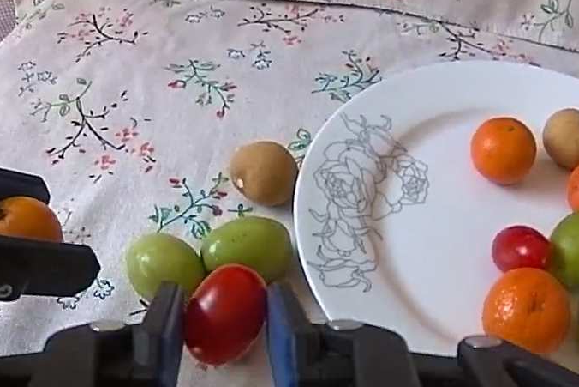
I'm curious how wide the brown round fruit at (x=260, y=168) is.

Approx. 2.9 centimetres.

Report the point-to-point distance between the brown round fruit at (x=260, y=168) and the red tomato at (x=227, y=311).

Approx. 13.7 centimetres.

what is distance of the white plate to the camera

Approx. 26.1 centimetres.

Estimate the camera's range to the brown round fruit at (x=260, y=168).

Approx. 27.1 centimetres.

